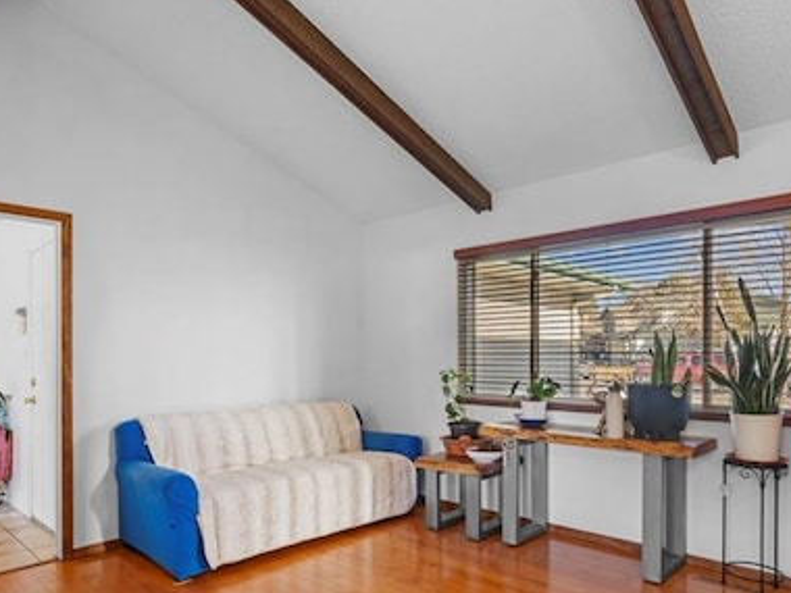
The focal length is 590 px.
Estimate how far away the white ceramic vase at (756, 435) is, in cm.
283.2
